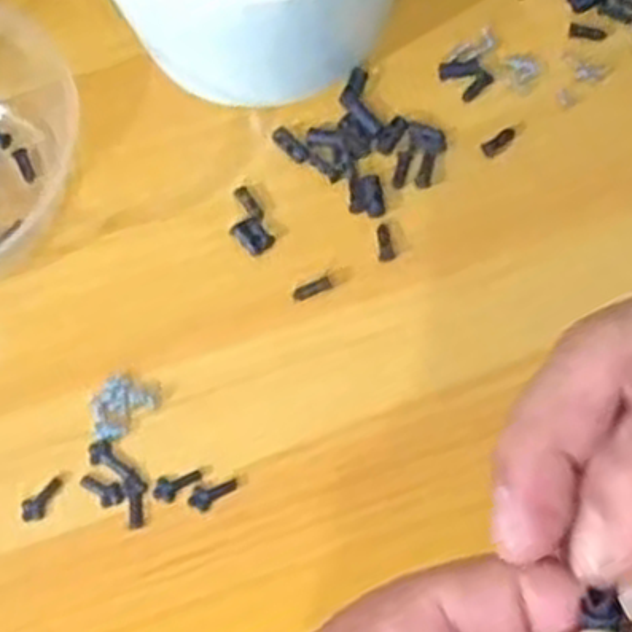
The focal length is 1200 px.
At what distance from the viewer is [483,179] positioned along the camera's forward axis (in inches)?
20.13

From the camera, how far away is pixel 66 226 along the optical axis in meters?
0.518

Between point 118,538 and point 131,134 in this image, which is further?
point 131,134

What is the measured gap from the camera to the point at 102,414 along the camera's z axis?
48.3 centimetres

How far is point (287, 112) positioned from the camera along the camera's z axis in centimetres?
52.7

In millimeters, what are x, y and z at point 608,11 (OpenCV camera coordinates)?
(132, -138, 537)

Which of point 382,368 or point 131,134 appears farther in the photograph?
point 131,134

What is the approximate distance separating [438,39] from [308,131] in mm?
75

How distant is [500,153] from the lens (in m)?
0.516

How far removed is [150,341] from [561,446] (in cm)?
28.5

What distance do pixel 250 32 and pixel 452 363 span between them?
0.521ft

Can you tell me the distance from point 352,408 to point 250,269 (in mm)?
75

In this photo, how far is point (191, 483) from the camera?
47.7 cm

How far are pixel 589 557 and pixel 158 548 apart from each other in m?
0.272

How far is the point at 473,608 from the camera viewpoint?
0.241 meters

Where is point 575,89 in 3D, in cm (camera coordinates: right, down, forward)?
(11.4, -9.9, 52.2)

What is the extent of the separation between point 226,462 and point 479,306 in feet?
0.393

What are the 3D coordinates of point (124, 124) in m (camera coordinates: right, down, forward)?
(-0.087, -0.087, 0.540)

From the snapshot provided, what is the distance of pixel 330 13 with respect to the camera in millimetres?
497

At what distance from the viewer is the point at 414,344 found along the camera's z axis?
0.485 meters
